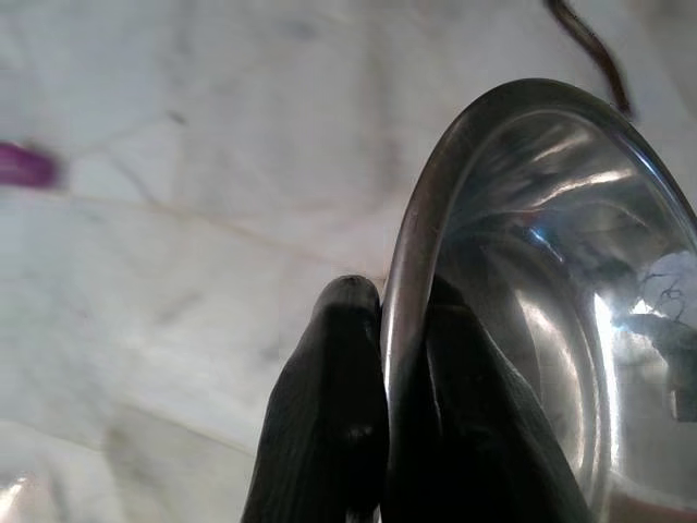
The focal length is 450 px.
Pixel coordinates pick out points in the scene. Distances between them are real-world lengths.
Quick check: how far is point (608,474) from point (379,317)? They're about 13.9 centimeters apart.
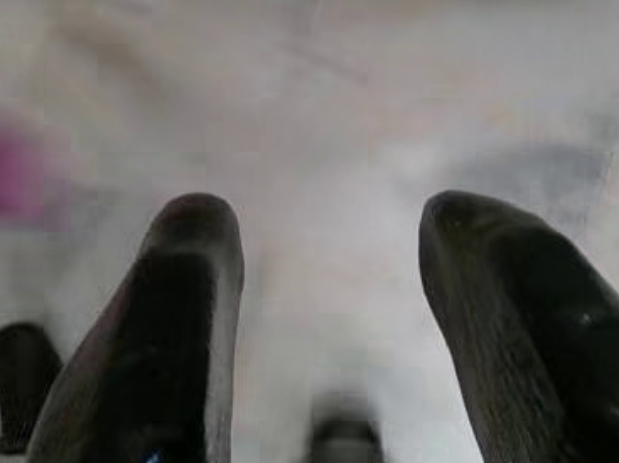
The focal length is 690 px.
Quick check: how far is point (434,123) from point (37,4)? They're about 48.6 centimeters apart.
